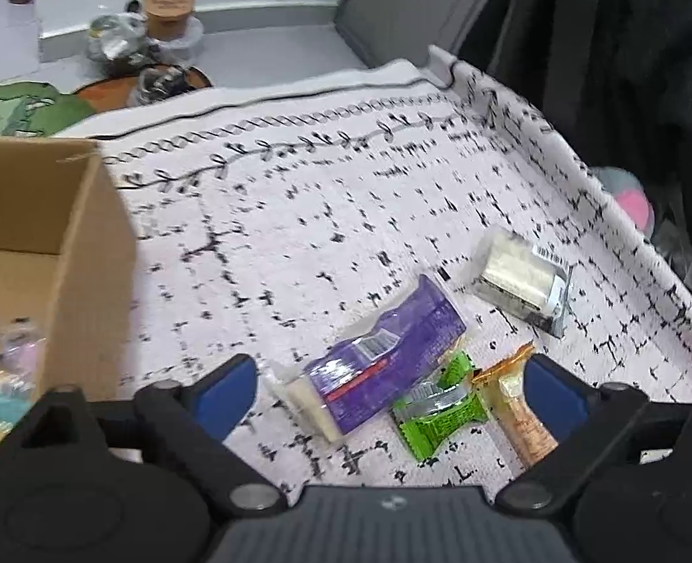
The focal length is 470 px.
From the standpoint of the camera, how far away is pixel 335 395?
0.746 ft

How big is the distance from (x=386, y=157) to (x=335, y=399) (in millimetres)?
208

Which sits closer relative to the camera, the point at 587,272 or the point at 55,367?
the point at 55,367

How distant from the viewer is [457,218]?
34.8cm

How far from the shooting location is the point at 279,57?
1207mm

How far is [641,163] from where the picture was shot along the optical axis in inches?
14.50

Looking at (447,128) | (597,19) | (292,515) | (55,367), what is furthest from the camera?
(447,128)

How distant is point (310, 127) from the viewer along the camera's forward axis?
0.358m

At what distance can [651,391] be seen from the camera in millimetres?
296

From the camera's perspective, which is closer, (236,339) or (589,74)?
(236,339)

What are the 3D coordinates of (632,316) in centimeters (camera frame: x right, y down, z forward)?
(23.4, 3.3, 33.1)

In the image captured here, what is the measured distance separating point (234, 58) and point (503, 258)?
3.676ft

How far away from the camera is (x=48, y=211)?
218 mm

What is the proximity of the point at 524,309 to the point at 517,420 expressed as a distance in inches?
3.29

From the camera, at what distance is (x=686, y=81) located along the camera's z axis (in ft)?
0.916

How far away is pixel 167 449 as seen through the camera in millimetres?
75

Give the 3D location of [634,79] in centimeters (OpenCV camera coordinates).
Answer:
(24.8, -17.3, 31.9)

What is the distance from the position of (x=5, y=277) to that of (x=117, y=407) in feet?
0.722

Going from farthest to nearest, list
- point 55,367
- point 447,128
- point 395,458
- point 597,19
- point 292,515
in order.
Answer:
1. point 447,128
2. point 597,19
3. point 395,458
4. point 55,367
5. point 292,515

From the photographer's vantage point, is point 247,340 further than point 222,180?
No

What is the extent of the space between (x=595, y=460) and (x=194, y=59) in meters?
1.270

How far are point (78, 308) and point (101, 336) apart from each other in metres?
0.027

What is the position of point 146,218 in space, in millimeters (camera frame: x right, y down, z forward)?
(-131, -39, 284)
